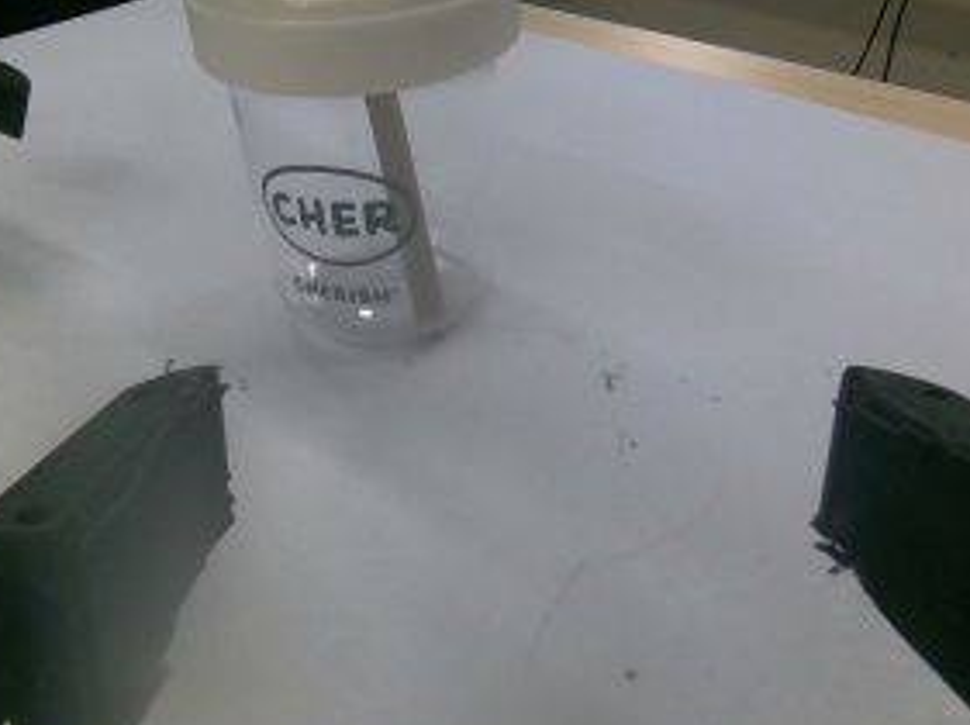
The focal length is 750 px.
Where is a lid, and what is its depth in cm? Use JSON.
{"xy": [322, 18], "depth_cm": 15.4}
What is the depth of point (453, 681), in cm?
15.3
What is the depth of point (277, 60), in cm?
16.1
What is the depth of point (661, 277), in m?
0.254
